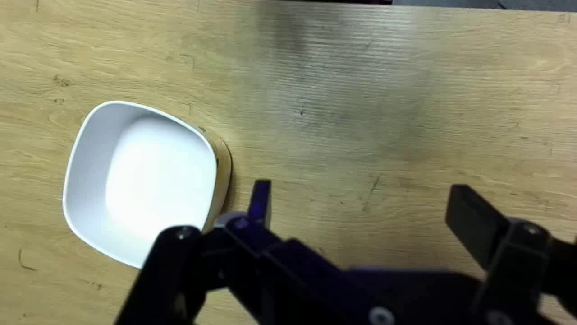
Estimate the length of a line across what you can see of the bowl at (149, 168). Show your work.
True span ~ 17.9 cm
Opposite edges: (114, 258), (171, 116)
Apparent span = sqrt((171 - 114)**2 + (258 - 116)**2) = 153 px
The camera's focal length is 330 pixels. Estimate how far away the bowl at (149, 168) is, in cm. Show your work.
Depth = focal length * true span / apparent span = 330 * 17.9 / 153 = 38.6 cm
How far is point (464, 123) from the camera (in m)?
0.360
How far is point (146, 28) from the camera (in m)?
0.424
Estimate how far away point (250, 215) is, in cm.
12.4
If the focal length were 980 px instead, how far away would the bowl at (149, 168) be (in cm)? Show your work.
Depth = focal length * true span / apparent span = 980 * 17.9 / 153 = 114.7 cm
